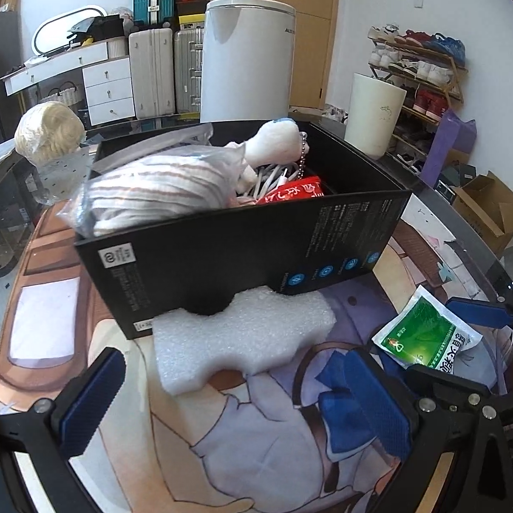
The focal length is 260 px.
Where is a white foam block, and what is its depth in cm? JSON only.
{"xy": [259, 333], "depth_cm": 12.1}
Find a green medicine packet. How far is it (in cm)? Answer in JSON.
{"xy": [426, 335], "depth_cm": 13.2}
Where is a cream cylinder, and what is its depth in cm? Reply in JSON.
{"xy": [377, 103], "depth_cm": 26.4}
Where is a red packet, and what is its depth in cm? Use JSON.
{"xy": [308, 187], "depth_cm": 16.6}
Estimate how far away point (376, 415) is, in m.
0.074
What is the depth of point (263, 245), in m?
0.115
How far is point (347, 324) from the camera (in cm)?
15.1
